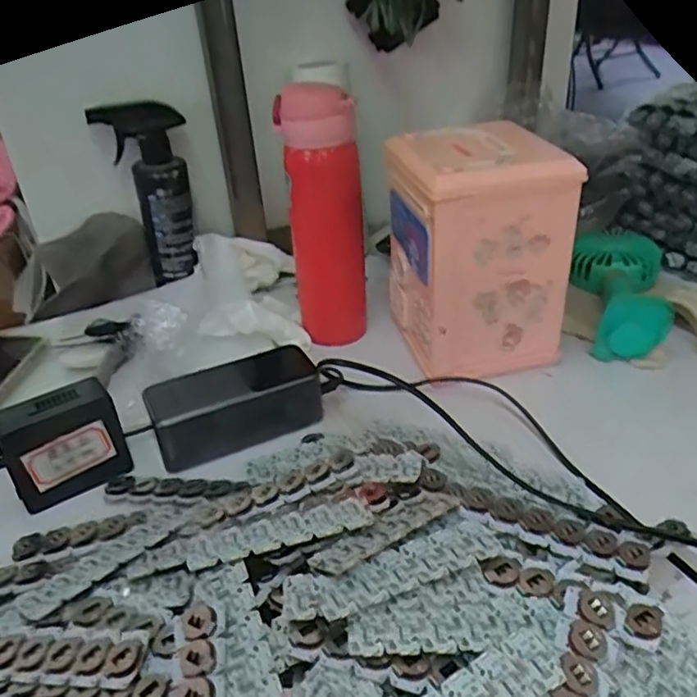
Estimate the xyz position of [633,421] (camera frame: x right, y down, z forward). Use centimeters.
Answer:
(22.2, 5.7, 50.6)

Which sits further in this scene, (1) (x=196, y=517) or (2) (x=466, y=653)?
(1) (x=196, y=517)

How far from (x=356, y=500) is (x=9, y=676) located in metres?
0.206

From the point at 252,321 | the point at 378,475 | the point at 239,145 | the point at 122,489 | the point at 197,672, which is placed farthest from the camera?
the point at 239,145

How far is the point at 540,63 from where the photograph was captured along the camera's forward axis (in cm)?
80.4

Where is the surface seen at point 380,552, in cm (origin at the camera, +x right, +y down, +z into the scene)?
(1.8, 11.3, 36.1)

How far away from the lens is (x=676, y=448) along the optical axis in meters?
0.483

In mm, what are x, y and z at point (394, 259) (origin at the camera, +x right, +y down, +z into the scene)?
(43, -84, 610)

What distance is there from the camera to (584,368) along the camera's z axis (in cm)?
57.2

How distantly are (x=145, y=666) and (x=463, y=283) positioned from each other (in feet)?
1.144

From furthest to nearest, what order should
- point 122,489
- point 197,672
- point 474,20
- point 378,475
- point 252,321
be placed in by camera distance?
point 474,20 → point 252,321 → point 122,489 → point 378,475 → point 197,672

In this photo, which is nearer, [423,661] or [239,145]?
[423,661]

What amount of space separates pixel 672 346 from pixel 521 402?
17.0 centimetres

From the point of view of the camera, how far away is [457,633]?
1.075 feet

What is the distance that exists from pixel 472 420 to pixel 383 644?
21.7 cm

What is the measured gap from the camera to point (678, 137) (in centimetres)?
67.0

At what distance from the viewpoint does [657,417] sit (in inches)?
20.14

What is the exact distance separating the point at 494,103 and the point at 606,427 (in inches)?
21.04

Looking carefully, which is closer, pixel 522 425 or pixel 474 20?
pixel 522 425

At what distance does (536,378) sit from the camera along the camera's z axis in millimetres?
551

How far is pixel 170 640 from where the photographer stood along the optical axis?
1.112ft

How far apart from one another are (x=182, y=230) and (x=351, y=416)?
0.981 feet

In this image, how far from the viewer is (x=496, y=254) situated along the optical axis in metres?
0.514
